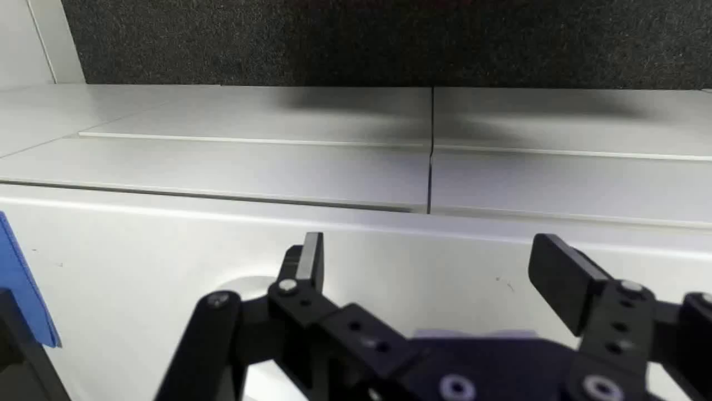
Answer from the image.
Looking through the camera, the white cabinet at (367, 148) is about 530 mm away.
